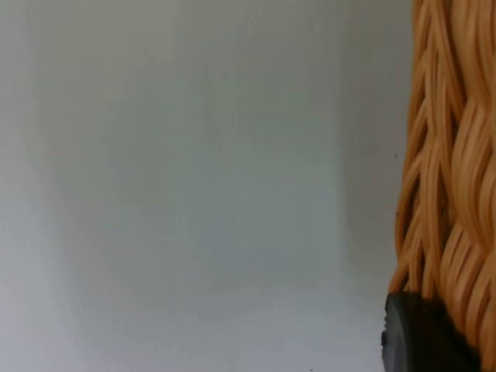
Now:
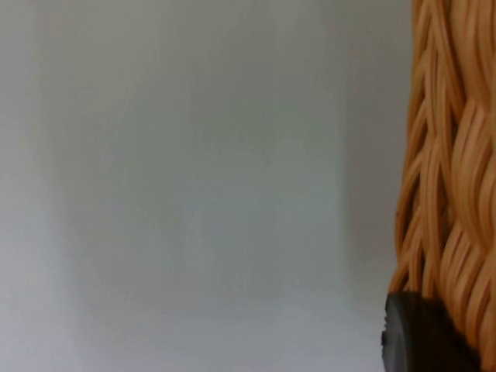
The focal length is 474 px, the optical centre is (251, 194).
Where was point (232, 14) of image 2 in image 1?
[227, 31]
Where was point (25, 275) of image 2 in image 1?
[43, 275]
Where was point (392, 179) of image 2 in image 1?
[384, 180]
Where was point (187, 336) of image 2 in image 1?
[195, 332]
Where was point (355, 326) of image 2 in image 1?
[355, 322]
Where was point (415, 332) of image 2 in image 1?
on the gripper
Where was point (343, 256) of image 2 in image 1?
[341, 254]
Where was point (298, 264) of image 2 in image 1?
[298, 262]
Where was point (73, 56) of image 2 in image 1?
[83, 74]
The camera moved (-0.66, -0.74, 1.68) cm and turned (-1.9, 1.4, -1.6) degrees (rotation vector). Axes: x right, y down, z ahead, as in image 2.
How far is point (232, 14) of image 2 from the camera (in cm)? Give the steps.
Match in image 1: (227, 31)
Lens distortion: small
With the camera's turn undone = (227, 31) rotated by (1.9, -1.4, 1.6) degrees = (220, 12)
Disparity in x = 220 − 232 = -12 px
Pixels from centre = 220 − 251 = -31 px
Depth = (focal length × move right − pixels from centre × move ahead) ÷ disparity = (474 × (-0.66) − (-31) × 1.68) ÷ (-12) = (-312.84 − (-52.08)) ÷ (-12) = -260.76 ÷ (-12) = 21.7 cm
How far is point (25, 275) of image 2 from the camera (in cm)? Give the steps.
Match in image 1: (43, 275)
Lens distortion: small
With the camera's turn undone = (43, 275) rotated by (1.9, -1.4, 1.6) degrees = (28, 254)
Disparity in y = 254 − 275 = -21 px
Pixels from centre = 254 − 194 = 60 px
Depth = (focal length × move down − pixels from centre × move ahead) ÷ disparity = (474 × (-0.74) − 60 × 1.68) ÷ (-21) = (-350.76 − 100.8) ÷ (-21) = -451.56 ÷ (-21) = 21.5 cm
